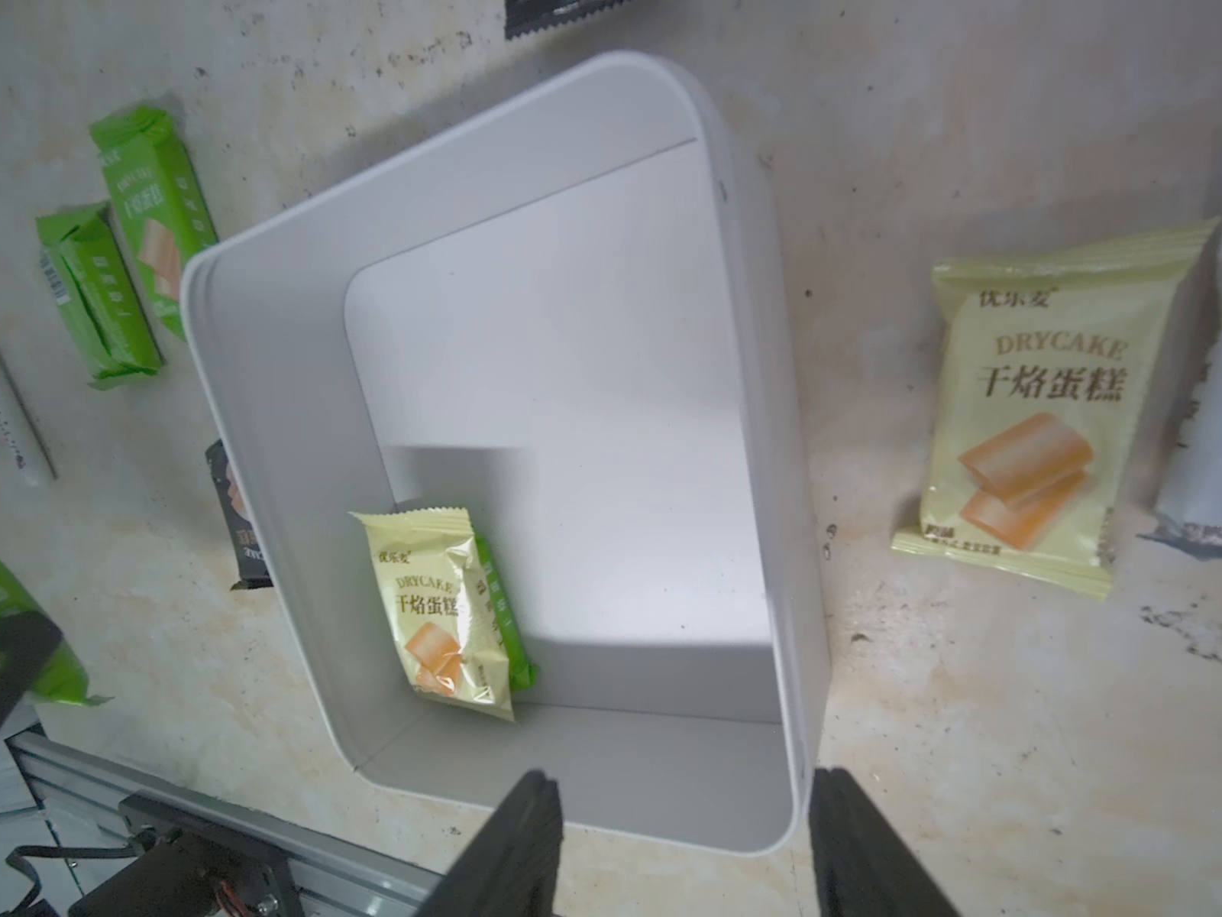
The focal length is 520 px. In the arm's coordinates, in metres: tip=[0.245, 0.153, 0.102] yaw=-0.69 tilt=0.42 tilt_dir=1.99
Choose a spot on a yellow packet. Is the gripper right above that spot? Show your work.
Yellow packet: pixel (440, 611)
Where the gripper would land: (790, 564)
Error right in the picture ~ -0.123 m
Error up in the picture ~ -0.025 m
Picture right, in the arm's axes = (cos(yaw), sin(yaw)) = (cos(-0.69), sin(-0.69)) = (0.771, -0.637)
Picture up, in the arm's axes = (-sin(yaw), cos(yaw)) = (0.637, 0.771)
Move = error right * picture right + error up * picture up = -0.123 * (0.771, -0.637) + (-0.025) * (0.637, 0.771) = (-0.111, 0.059) m
Goal = tip + move = (0.245, 0.153) + (-0.111, 0.059) = (0.134, 0.212) m
Distance to move = sqrt((-0.111)**2 + 0.059**2) = 0.126 m
Lined up (within 0.02 m)? 0.126 >= 0.02, so no
